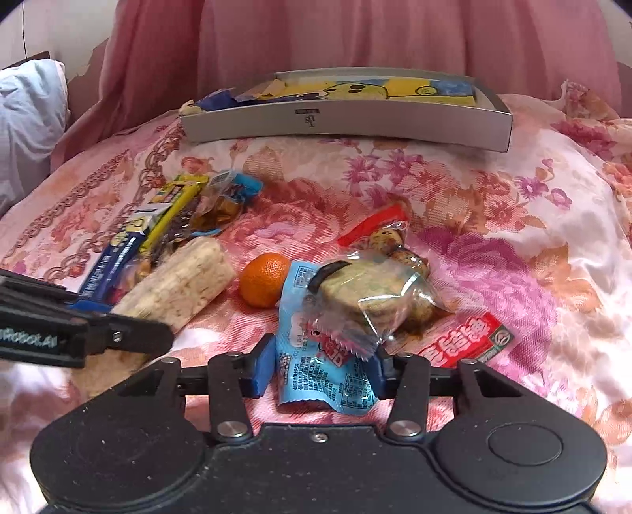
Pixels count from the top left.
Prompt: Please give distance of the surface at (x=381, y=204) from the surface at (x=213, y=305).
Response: The real-world distance between the surface at (x=381, y=204) and the surface at (x=213, y=305) is approximately 153 mm.

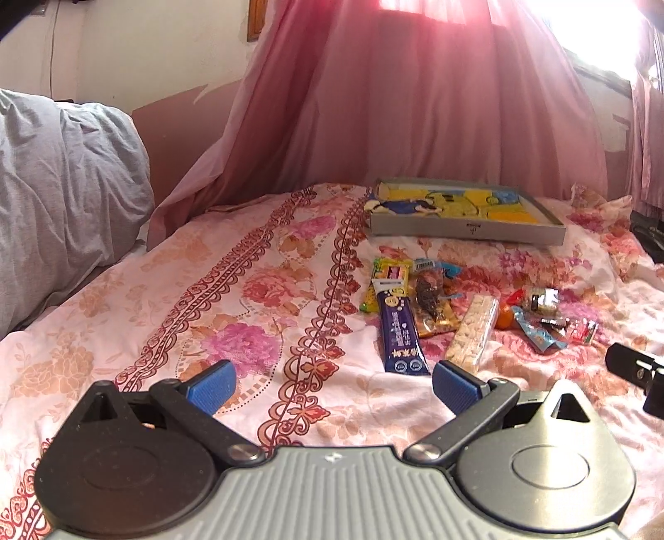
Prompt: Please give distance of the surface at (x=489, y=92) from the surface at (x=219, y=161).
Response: The real-world distance between the surface at (x=489, y=92) and the surface at (x=219, y=161) is approximately 695 mm.

